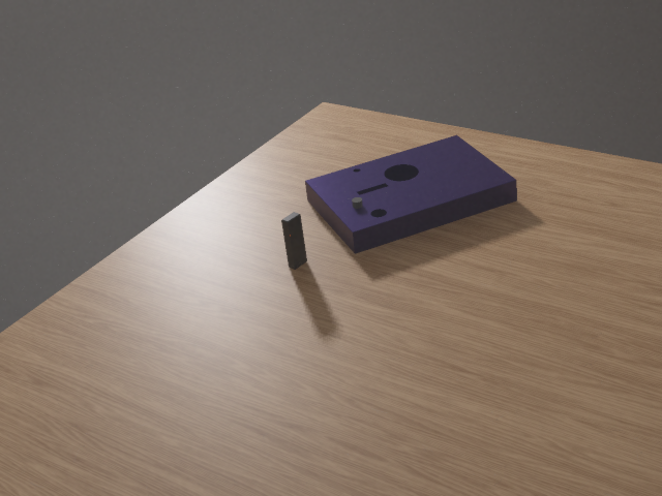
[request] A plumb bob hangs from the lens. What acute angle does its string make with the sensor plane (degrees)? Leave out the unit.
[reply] 32
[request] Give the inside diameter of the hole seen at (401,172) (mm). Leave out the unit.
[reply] 41
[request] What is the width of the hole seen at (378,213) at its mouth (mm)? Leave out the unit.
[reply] 18
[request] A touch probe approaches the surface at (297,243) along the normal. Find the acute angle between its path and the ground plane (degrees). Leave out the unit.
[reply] 0
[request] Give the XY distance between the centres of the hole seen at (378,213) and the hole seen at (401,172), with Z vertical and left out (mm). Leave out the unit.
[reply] 93
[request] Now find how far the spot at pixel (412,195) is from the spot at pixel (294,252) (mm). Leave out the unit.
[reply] 157
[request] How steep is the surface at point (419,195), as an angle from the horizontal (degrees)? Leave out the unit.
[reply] 0
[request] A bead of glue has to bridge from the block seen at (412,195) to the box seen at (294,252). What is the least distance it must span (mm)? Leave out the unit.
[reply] 50
